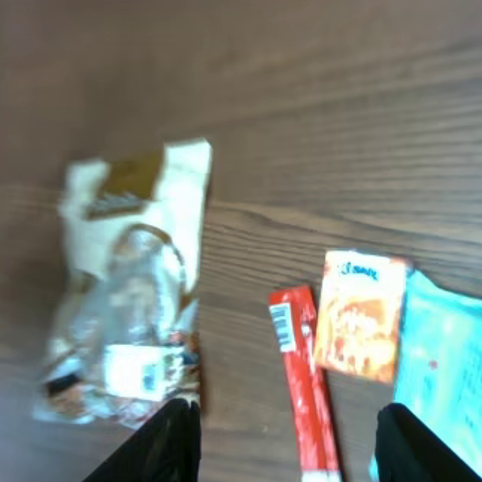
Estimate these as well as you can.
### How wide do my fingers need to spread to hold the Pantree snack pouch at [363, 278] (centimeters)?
5.3 centimeters

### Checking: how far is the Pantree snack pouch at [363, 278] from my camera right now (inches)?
12.1 inches

